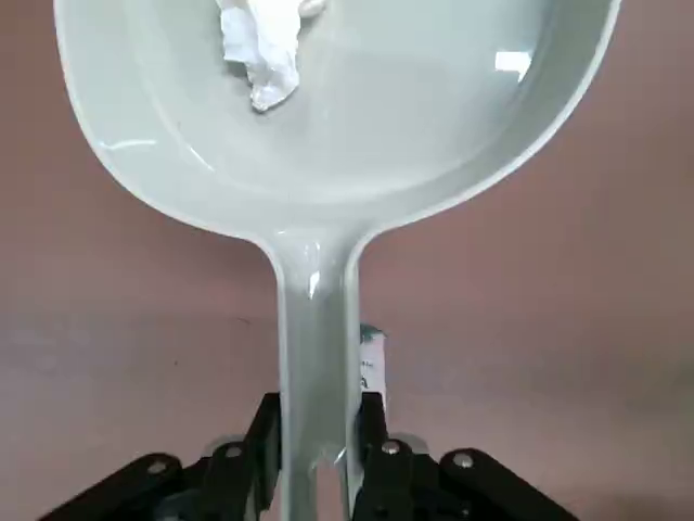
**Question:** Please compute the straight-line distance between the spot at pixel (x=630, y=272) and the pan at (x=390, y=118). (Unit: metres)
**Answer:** 0.384 metres

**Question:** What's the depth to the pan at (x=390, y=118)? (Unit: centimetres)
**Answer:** 20.1 centimetres

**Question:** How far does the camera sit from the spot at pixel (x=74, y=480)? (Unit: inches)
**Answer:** 22.3 inches

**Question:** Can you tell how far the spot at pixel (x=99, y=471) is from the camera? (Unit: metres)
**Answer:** 0.561 metres

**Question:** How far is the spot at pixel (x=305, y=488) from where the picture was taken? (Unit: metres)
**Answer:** 0.142 metres

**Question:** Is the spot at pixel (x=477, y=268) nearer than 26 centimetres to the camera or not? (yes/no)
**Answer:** no

